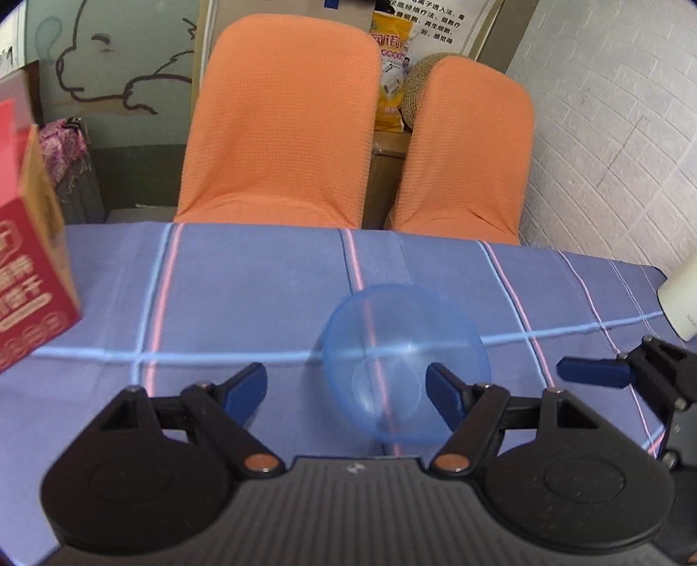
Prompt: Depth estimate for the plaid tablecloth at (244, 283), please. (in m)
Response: It's 0.220 metres away.

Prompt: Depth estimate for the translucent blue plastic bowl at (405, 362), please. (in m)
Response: It's 0.215 metres away.

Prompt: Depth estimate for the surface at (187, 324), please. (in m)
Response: It's 0.188 metres away.

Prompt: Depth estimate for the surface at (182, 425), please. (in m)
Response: It's 0.082 metres away.

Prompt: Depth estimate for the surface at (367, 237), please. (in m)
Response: It's 0.284 metres away.

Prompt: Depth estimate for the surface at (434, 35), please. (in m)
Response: It's 0.837 metres away.

